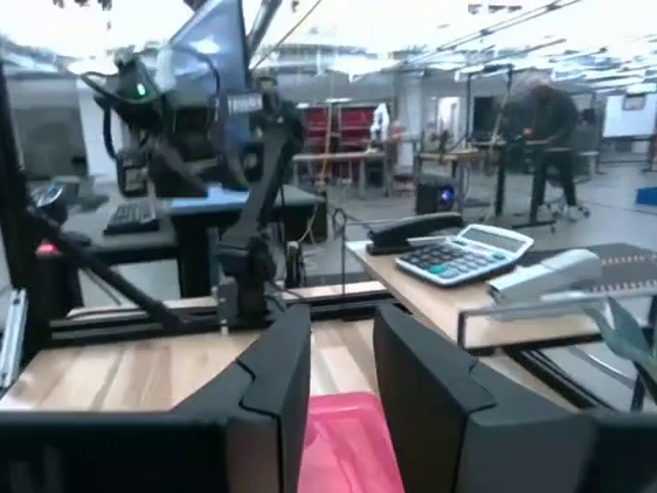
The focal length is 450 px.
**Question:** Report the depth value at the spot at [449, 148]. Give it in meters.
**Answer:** Roughly 4.867 meters from the viewpoint.

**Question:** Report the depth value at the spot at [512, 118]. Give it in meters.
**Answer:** Roughly 4.801 meters from the viewpoint.

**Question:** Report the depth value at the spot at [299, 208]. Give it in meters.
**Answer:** Roughly 1.573 meters from the viewpoint.

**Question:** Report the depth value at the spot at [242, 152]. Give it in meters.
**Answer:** Roughly 0.591 meters from the viewpoint.

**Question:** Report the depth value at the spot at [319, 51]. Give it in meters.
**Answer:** Roughly 4.656 meters from the viewpoint.

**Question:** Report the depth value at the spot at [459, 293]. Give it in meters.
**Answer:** Roughly 0.532 meters from the viewpoint.

